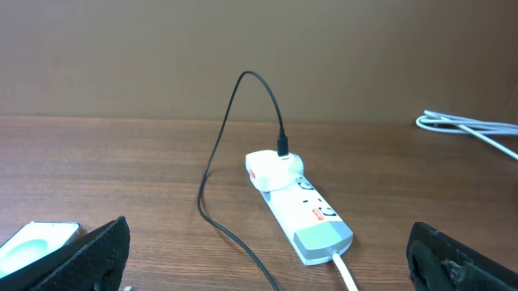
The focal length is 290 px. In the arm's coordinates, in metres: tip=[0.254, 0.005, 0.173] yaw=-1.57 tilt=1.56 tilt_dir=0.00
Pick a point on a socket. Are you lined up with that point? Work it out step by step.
Socket: at (304, 212)
Where the gripper would land if lowered straight down: below the picture
Error right in the picture ≈ 0.044 m
Error up in the picture ≈ 0.194 m
Picture right, in the arm's axes = (cos(yaw), sin(yaw)) = (cos(-1.57), sin(-1.57)) = (0.001, -1.000)
Picture up, in the arm's axes = (-sin(yaw), cos(yaw)) = (1.000, 0.001)
Move = error right · picture right + error up · picture up = 0.044 · (0.001, -1.000) + 0.194 · (1.000, 0.001) = (0.194, -0.044) m
New position = tip + move = (0.254, 0.005) + (0.194, -0.044) = (0.448, -0.039) m
Distance to move = √(0.194² + (-0.044)²) = 0.199 m
Lined up (within 0.02 m)? 0.199 ≥ 0.02, so no
